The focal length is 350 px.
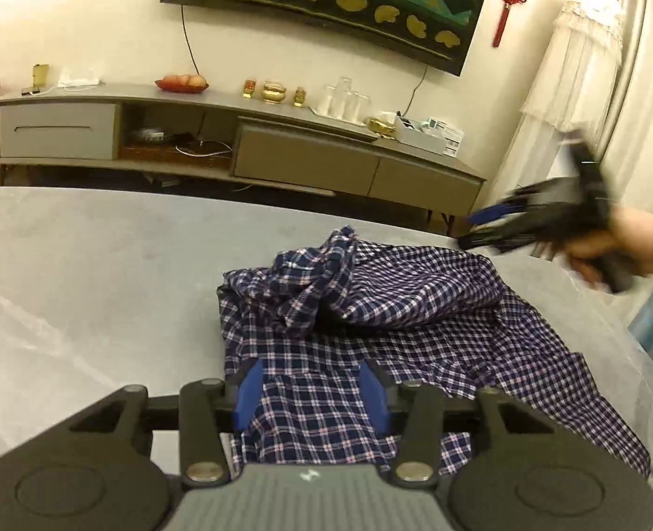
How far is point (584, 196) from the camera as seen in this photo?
0.255 m

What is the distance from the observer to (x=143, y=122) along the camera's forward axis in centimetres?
122.8

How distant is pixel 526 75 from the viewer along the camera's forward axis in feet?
5.016

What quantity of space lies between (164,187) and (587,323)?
4.658 feet

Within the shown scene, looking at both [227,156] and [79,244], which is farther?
[227,156]

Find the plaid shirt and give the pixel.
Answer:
(402, 306)

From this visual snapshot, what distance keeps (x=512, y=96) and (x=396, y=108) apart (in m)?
0.716

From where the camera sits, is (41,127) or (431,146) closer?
(41,127)

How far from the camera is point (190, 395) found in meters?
0.086

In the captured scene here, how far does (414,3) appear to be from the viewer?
119.4cm

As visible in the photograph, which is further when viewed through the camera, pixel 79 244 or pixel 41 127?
pixel 41 127

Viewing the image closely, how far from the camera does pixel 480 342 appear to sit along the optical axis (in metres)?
0.326

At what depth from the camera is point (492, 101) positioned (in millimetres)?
1601

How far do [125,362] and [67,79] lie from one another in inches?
62.63

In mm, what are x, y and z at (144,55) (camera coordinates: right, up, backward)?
(-748, 907, -1156)

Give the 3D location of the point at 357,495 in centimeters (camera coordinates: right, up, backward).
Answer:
(0.6, -4.1, -5.4)

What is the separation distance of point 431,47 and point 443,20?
0.154 metres

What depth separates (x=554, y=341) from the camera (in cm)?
35.7
